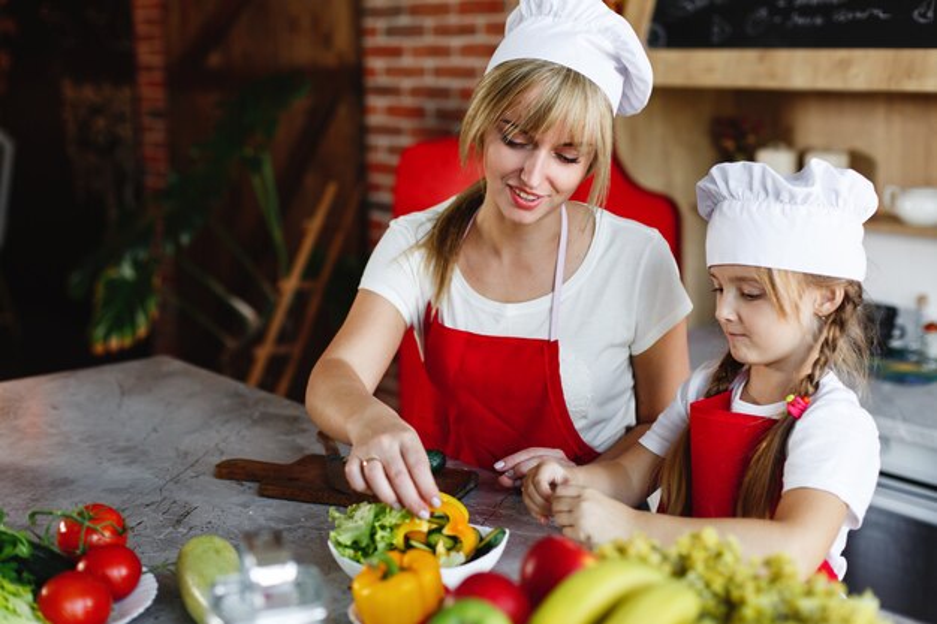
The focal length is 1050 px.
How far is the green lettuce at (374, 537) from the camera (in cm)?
143.1
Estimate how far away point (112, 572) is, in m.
1.355
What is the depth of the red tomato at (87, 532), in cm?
147.7
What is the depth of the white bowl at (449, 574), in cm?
137.0
